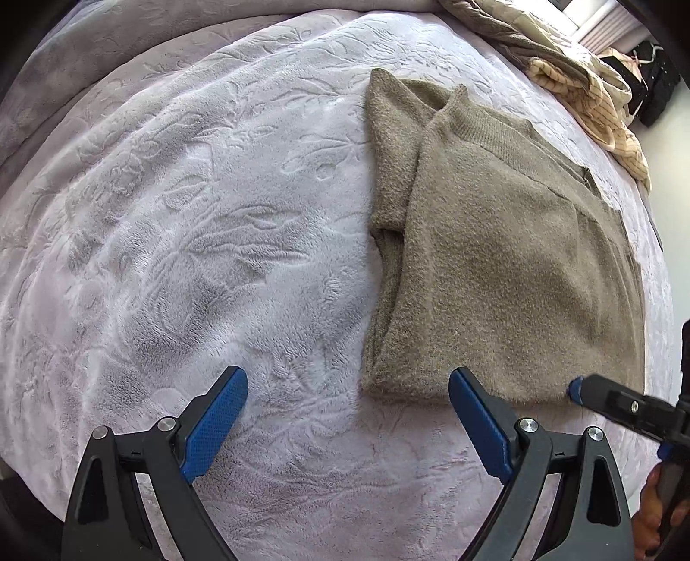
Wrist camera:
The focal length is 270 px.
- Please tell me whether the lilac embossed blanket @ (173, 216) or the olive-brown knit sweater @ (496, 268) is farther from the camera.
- The olive-brown knit sweater
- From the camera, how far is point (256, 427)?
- About 0.107 m
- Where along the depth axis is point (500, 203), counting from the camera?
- About 0.157 m
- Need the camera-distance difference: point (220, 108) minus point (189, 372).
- About 0.031 m
